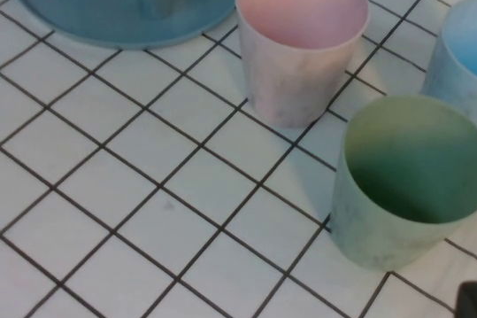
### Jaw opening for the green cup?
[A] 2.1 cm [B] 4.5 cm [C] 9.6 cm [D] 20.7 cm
C

